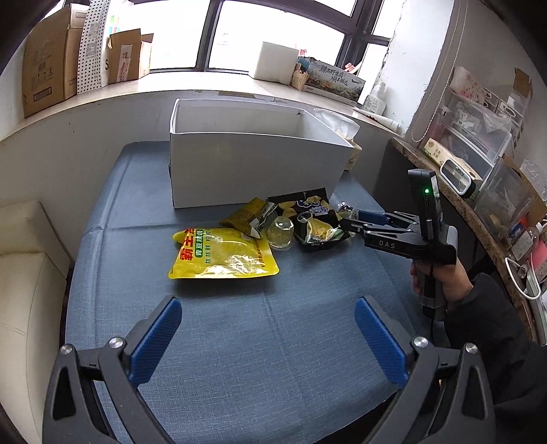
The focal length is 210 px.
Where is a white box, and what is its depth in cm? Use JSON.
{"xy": [234, 151], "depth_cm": 25.6}
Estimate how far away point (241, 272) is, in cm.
23.2
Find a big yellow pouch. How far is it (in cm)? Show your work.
Pixel: (209, 252)
Opposite edges: (178, 253), (271, 252)
Size in the image = sqrt((271 - 178)^2 + (253 - 252)^2) = 93 px
Real size: about 11.4 cm
Depth = focal length * real size / size in the image = 210 * 11.4 / 93 = 25.7 cm
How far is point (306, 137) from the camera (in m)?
0.436
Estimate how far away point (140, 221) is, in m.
0.261
